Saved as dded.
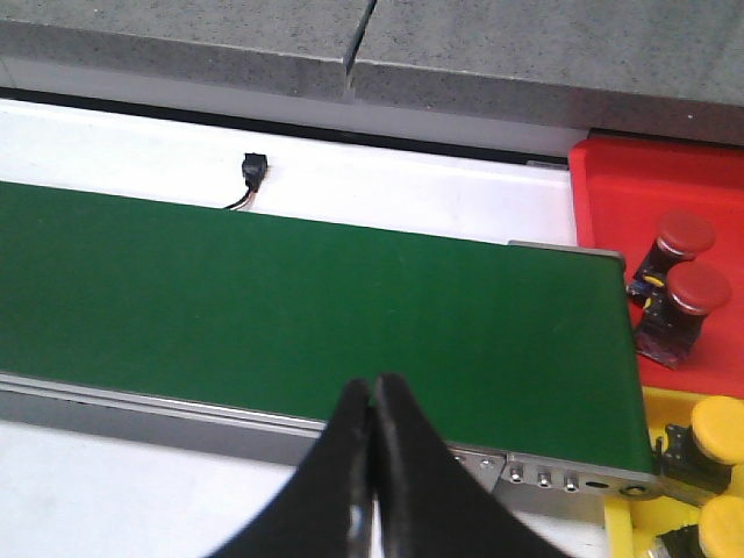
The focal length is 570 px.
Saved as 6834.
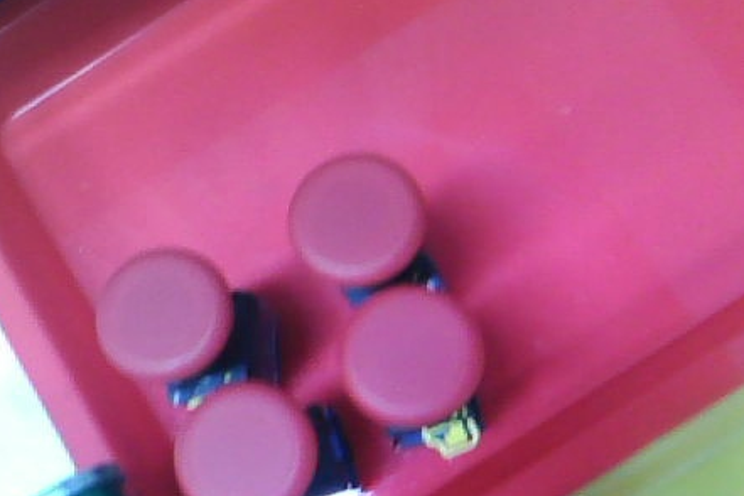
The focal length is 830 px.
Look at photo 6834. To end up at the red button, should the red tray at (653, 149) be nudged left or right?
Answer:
Left.
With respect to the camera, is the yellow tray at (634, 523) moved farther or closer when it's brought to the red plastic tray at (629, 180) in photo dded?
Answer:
Farther.
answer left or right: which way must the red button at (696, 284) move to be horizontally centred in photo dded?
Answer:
Left.
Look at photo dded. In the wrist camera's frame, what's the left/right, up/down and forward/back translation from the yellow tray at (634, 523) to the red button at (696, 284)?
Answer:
1.9 inches right, 5.6 inches up, 0.7 inches forward.
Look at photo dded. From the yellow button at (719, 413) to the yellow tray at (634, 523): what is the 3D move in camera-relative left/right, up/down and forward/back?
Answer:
1.1 inches left, 3.0 inches down, 1.4 inches forward.
